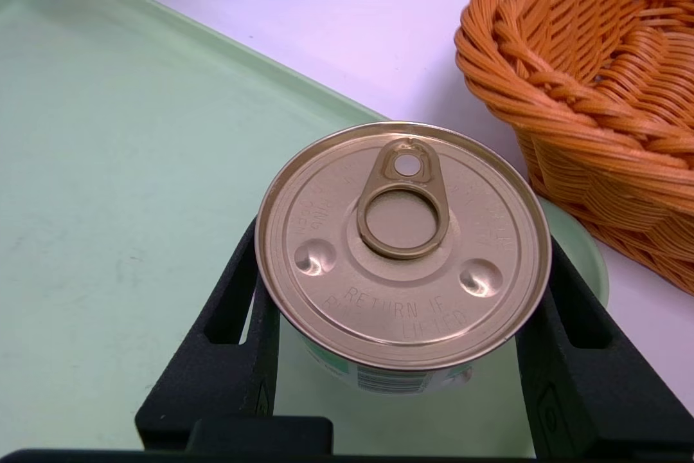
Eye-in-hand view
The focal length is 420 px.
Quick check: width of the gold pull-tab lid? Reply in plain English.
It measures about 2.0 centimetres.
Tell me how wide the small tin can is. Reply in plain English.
6.5 centimetres, roughly.
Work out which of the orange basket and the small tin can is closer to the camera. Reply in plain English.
Should be the small tin can.
